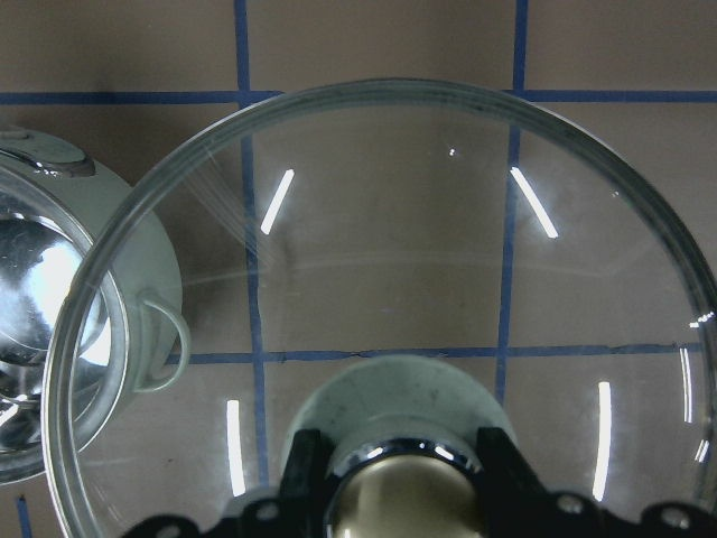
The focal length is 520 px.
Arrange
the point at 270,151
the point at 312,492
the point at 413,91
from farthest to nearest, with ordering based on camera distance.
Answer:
the point at 270,151 → the point at 413,91 → the point at 312,492

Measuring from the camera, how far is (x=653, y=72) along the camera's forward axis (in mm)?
453

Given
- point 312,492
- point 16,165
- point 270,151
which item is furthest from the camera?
point 270,151

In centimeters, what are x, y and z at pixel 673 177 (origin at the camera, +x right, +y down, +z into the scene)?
(28.4, -8.1, 47.5)

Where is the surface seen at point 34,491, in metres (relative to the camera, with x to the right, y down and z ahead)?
(-0.335, 0.229, 0.521)

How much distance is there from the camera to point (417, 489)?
0.12 meters

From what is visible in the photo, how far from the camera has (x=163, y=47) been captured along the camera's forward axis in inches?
17.00

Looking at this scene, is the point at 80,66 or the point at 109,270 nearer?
the point at 109,270

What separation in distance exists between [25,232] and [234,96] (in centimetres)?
20.8

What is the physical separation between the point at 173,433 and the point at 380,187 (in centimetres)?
31.5

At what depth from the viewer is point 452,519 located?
12.1cm

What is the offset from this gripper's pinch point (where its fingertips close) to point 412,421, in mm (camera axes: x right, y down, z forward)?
(2, -19, -23)

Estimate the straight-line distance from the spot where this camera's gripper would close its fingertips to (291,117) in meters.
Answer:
0.12

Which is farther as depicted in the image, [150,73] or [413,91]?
[150,73]

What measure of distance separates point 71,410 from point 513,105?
18.5cm

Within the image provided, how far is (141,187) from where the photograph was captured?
0.568 ft

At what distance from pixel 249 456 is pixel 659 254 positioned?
1.472 ft

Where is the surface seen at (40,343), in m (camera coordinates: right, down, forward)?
(-0.285, 0.068, 0.453)

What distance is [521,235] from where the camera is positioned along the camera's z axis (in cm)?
47.3

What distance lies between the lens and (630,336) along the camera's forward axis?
0.48 metres

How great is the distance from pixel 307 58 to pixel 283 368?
0.28m

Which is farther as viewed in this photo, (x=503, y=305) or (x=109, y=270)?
(x=503, y=305)

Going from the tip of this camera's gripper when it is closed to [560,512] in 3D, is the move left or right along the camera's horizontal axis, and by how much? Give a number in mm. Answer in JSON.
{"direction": "right", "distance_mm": 30}

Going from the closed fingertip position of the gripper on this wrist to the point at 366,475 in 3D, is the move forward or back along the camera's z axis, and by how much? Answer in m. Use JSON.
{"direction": "back", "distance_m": 0.036}

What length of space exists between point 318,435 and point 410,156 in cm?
33.4

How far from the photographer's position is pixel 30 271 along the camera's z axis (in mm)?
440

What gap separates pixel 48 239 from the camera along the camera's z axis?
17.07 inches
